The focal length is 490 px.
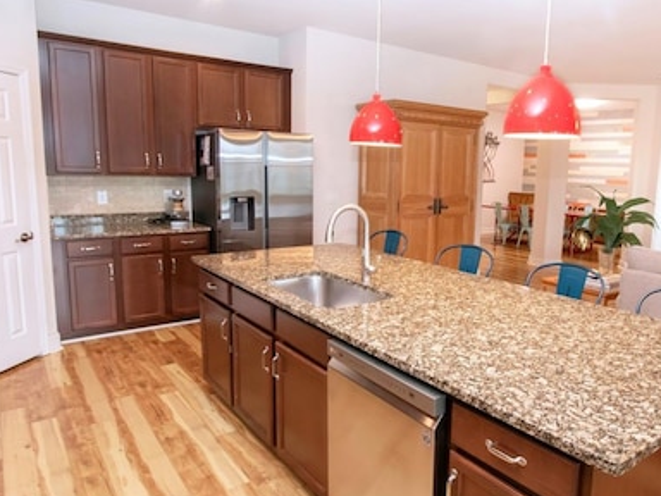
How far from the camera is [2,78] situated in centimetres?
352

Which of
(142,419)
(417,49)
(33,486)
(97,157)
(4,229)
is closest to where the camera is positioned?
(33,486)

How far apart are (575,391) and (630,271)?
2394 mm

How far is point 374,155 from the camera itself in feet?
15.8

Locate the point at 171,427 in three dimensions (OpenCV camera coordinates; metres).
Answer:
(-0.85, 0.99, 2.94)

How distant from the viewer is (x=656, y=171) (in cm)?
623

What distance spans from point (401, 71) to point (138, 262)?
318cm

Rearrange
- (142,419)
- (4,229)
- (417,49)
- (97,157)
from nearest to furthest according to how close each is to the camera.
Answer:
(142,419)
(4,229)
(97,157)
(417,49)

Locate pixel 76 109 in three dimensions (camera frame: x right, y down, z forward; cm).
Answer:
(-196, -110, 418)

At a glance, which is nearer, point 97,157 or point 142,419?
point 142,419

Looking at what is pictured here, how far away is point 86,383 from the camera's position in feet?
11.6

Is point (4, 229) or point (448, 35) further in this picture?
point (448, 35)

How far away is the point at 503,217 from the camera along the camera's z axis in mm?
9117

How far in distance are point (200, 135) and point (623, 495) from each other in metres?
4.16

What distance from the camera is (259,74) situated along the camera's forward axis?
15.7ft

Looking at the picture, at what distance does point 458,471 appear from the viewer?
136cm

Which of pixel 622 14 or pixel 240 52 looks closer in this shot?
pixel 622 14

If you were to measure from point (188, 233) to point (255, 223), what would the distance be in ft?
1.83

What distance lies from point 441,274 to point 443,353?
3.85 feet

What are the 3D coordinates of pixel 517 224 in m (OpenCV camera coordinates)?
(3.60, -0.45, 9.00)

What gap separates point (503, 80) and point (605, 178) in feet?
12.5

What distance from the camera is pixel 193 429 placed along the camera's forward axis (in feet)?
9.57

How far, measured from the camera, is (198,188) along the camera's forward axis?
15.6 feet
